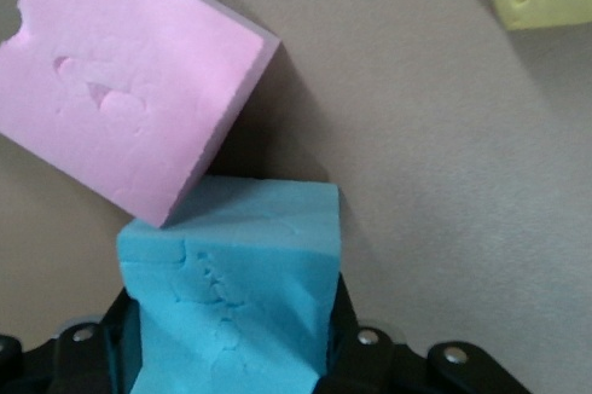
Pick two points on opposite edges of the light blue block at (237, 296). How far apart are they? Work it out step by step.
Real span ≈ 5.8 cm
Edge pixels: (132, 296), (334, 296)
Span in the image = 334 − 132 = 202 px
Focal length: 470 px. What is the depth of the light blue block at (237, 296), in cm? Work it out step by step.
Depth = focal length × real span / span in the image = 470 × 5.8 / 202 = 13.5 cm
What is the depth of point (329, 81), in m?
0.175
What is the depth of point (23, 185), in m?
0.198
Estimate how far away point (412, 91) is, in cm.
17.2
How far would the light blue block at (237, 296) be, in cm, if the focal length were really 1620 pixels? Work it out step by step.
Depth = focal length × real span / span in the image = 1620 × 5.8 / 202 = 46.5 cm
